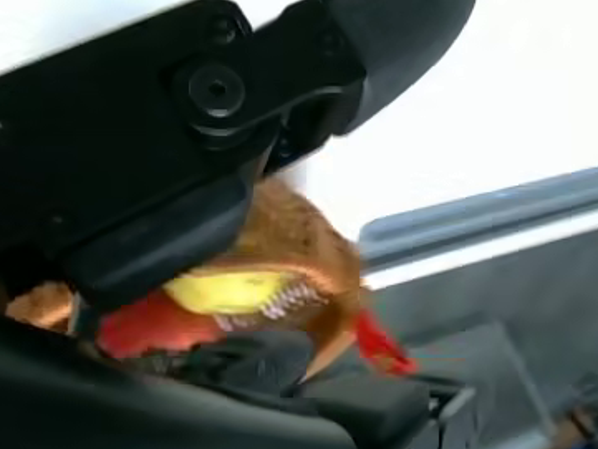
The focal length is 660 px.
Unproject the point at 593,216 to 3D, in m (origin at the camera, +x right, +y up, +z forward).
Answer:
(0.257, 0.008, 0.549)

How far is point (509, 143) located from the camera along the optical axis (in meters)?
0.41

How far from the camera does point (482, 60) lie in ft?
1.09

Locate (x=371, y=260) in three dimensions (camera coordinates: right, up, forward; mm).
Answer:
(56, -28, 492)

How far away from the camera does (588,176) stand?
0.49 metres

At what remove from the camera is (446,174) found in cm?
42.0

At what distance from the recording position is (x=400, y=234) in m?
0.47

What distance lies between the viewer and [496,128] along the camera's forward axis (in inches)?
15.36

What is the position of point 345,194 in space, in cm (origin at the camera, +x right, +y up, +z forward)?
(2.9, 1.8, 40.3)

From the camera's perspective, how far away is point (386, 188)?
1.348 feet

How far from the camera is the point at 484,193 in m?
0.46

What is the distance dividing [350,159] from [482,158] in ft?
0.33

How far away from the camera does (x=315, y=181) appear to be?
380 mm
